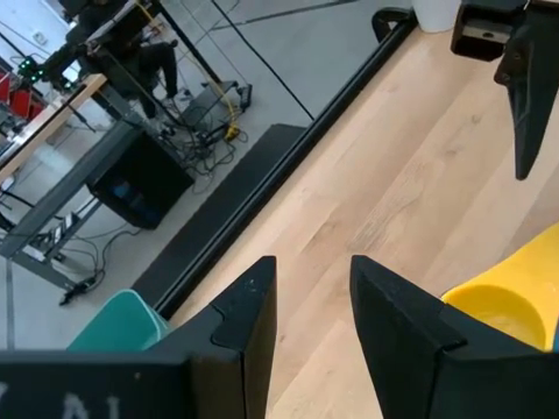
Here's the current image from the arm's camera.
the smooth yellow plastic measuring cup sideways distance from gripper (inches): 5 right
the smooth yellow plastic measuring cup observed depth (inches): 9
